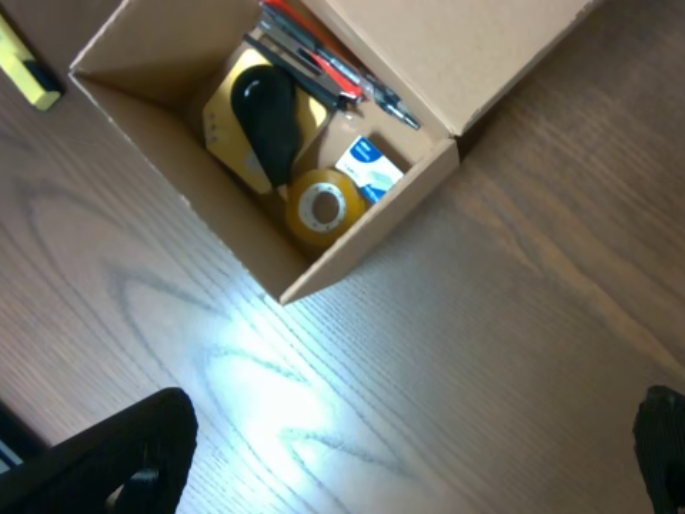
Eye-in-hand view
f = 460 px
Q: In a horizontally flipped print of this photo, which half, left or right, should you tell a friend to check for the flap lid?
A: Left.
Q: Reading the photo as a north-up map, which of the flap lid or the tape roll would you reach first when walking in from its northern edge?
A: The flap lid.
Q: Which one, the tape roll or the flap lid, is not the rightmost of the two?
A: The tape roll.
Q: If objects were handed over in order from the top of the image to the bottom, which of the tape roll or the flap lid would be handed over last?
A: The tape roll.
Q: To extend this photo's scene beyond the gripper, continuing away from the tape roll, should I add canvas on the left or right edge?
A: Right.
